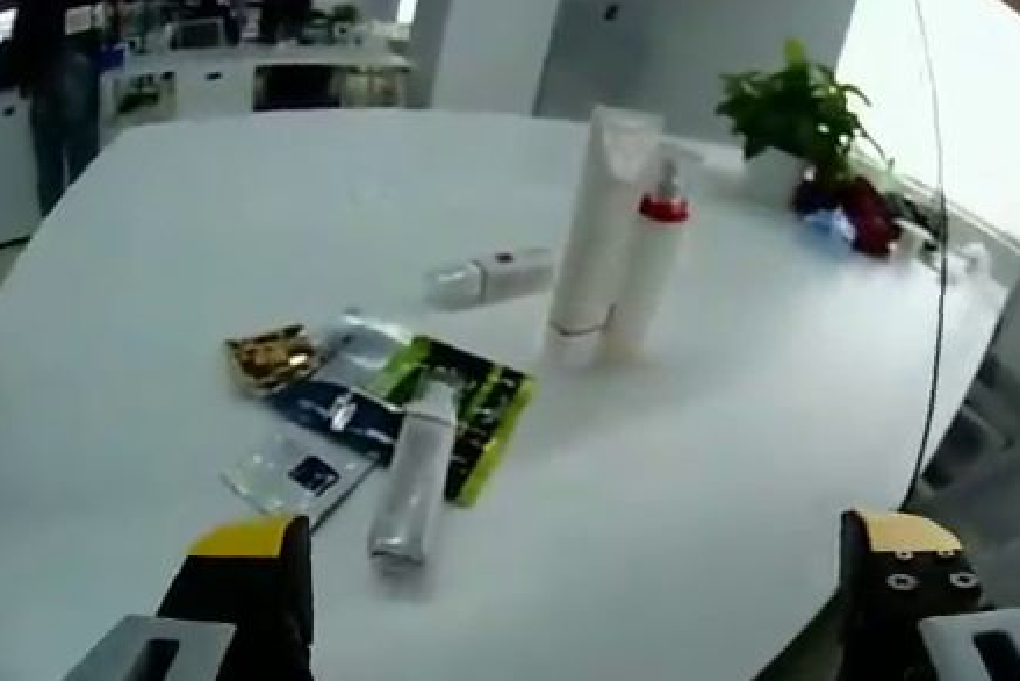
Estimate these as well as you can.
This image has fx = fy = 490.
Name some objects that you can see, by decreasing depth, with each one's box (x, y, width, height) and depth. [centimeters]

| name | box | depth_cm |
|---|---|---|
| green potted plant | [328, 2, 32, 40] | 394.2 |
| white cabinet | [174, 53, 82, 68] | 157.9 |
| green potted plant | [716, 40, 165, 165] | 86.9 |
| white bottle | [428, 249, 127, 60] | 41.7 |
| white bottle | [602, 153, 88, 205] | 32.7 |
| white tube | [546, 107, 116, 260] | 28.5 |
| gold brown packet | [225, 325, 98, 72] | 28.0 |
| white bottle | [369, 372, 89, 193] | 19.0 |

